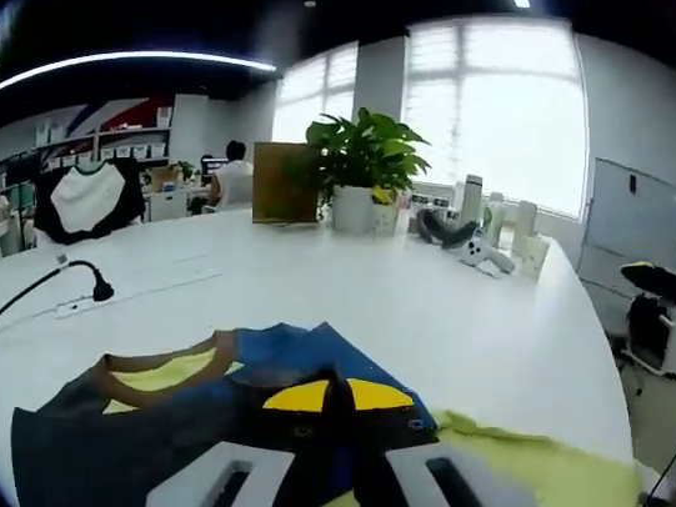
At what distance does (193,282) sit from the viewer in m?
0.347

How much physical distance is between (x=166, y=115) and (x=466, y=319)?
5.209 metres

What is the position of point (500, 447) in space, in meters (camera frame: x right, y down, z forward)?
(0.114, 0.135, 0.119)

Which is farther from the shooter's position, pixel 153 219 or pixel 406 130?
pixel 153 219

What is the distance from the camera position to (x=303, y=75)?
3204 millimetres

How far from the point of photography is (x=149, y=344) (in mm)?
202

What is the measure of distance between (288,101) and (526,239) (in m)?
3.980

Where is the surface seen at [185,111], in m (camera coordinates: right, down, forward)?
(-2.850, -2.683, 3.794)

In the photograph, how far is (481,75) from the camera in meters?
1.643

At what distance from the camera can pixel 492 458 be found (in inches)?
4.41

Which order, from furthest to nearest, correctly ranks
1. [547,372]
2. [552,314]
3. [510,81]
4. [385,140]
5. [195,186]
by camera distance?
[195,186] > [510,81] > [385,140] > [552,314] > [547,372]

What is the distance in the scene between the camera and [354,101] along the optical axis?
261.4 centimetres

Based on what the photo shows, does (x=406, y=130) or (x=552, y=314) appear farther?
(x=406, y=130)

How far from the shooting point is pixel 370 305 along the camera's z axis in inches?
13.06

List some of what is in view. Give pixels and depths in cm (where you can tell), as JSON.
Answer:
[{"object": "black cable", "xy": [104, 290]}, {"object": "yellow-green template sheet", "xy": [545, 473]}, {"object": "dark blue garment", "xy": [183, 430], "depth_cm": 12.0}, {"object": "brown box", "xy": [283, 182], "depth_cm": 77.9}, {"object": "potted plant", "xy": [364, 155], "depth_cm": 68.3}, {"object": "white table", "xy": [432, 305], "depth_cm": 34.2}]

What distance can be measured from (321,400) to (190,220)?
887mm

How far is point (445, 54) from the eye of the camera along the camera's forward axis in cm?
180.3

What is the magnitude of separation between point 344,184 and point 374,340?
1.819 feet
